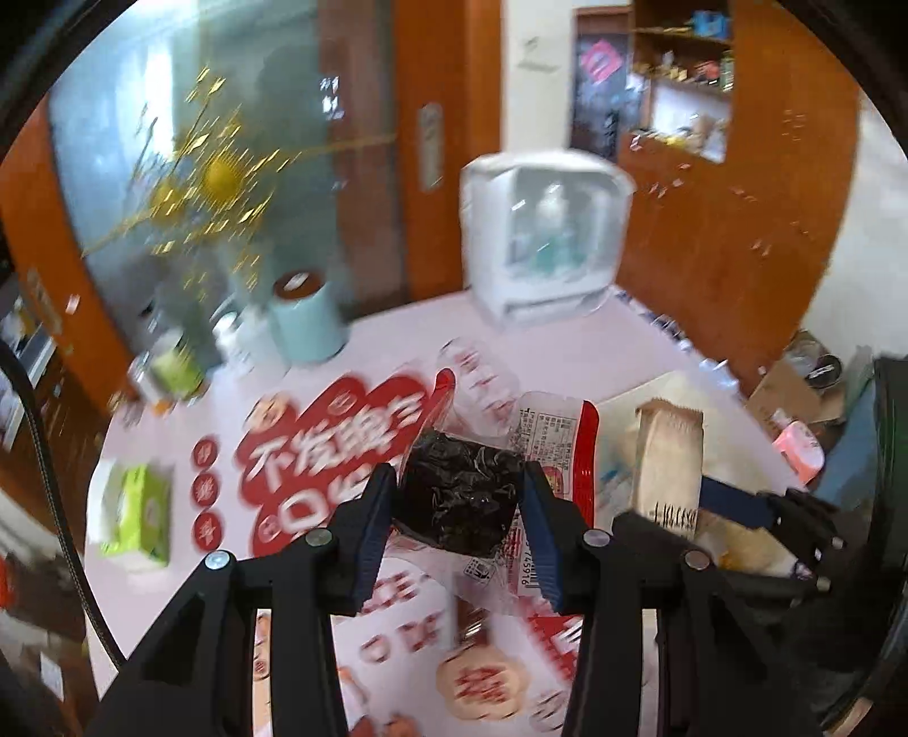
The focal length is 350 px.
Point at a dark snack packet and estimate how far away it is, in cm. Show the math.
Location: (458, 497)
Edges: (403, 476), (514, 512)
Apparent size = √((514 - 403)² + (512 - 476)²) = 117 px
Real size ≈ 3.8 cm
Distance = focal length · real size / apparent size = 350 · 3.8 / 117 = 11.4 cm
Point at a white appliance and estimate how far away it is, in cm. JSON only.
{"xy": [543, 221], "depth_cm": 51.2}
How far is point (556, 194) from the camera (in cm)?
49.7
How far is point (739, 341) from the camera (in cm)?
138.9
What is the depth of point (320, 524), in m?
0.373
